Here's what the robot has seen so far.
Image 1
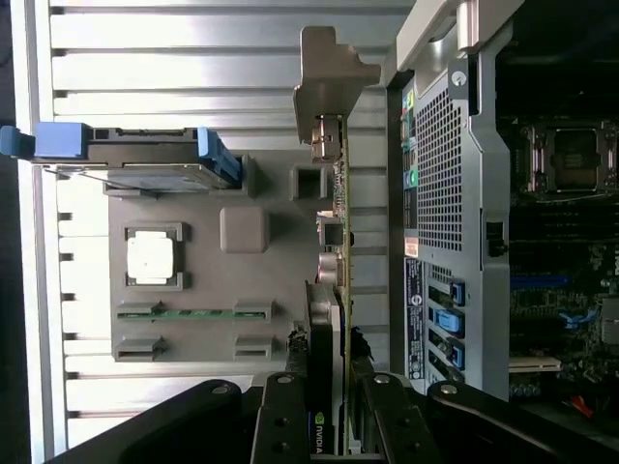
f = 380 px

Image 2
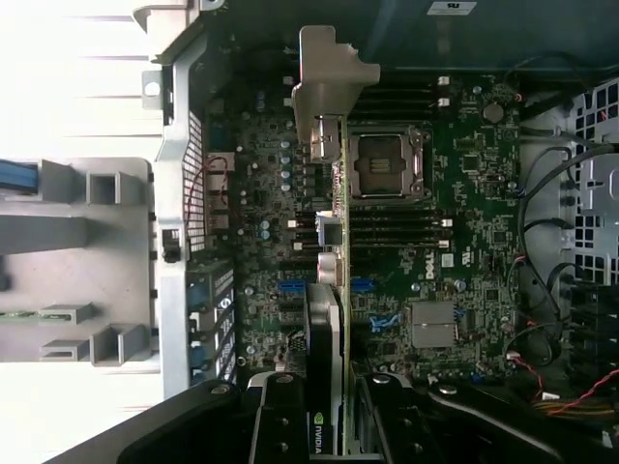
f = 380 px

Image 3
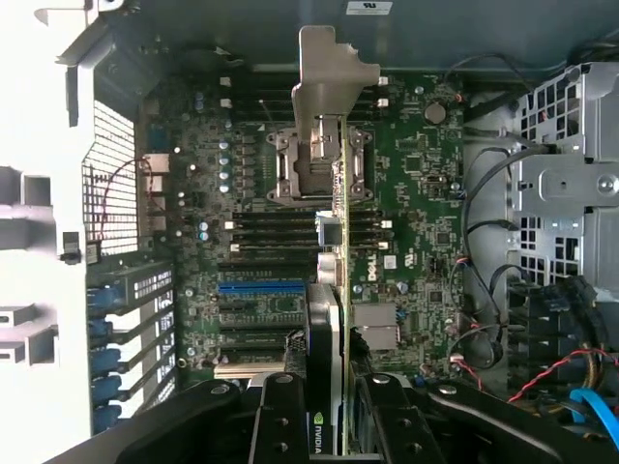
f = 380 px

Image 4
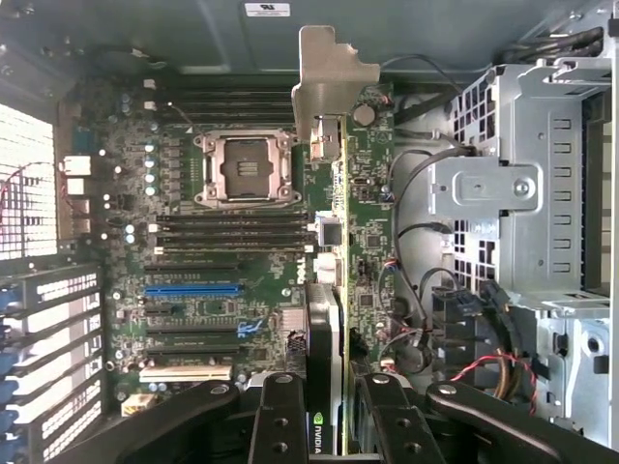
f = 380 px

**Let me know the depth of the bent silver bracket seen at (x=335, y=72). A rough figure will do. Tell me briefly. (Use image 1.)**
About 12 cm.

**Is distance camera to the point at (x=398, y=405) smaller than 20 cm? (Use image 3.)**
Yes.

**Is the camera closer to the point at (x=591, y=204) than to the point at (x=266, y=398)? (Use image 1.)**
No.

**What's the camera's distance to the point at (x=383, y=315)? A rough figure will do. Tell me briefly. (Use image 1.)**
Maybe 38 cm.

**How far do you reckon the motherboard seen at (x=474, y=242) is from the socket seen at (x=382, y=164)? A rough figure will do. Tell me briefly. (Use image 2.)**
Looks like 12 cm.

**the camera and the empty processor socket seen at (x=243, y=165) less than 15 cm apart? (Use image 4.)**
No.

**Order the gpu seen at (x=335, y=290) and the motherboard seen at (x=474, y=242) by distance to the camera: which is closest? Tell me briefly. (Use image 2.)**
That would be the gpu.

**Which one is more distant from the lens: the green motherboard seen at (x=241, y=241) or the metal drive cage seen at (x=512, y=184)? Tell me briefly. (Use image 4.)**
That's the green motherboard.

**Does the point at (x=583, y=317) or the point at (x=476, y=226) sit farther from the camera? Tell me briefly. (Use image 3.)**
The point at (x=476, y=226) sits farther back.

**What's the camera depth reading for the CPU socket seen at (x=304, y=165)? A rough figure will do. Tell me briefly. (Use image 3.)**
Close to 37 cm.

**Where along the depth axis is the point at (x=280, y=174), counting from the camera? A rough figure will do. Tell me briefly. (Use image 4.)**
37 cm, roughly.

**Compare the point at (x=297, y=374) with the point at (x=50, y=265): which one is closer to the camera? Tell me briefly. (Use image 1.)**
The closer one is the point at (x=297, y=374).

